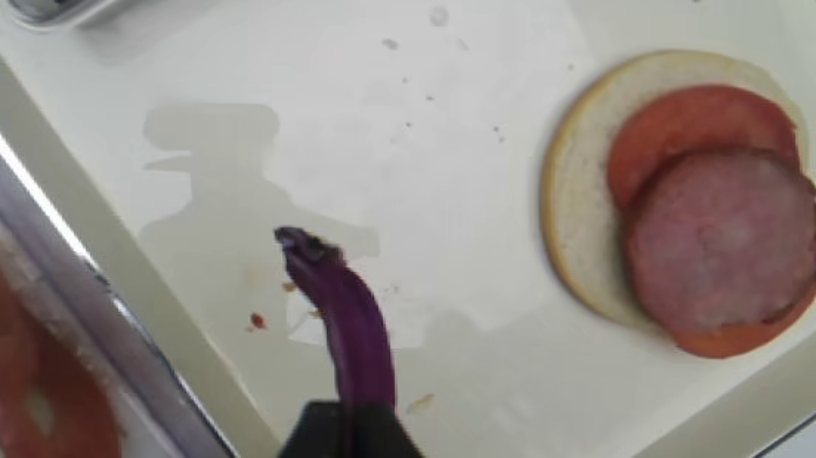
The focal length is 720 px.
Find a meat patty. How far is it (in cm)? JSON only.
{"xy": [722, 225], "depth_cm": 22.1}
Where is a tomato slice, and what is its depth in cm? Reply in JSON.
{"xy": [702, 115], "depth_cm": 22.2}
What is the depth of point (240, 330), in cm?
23.4
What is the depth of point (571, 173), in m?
0.23
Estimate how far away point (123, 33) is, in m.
0.21
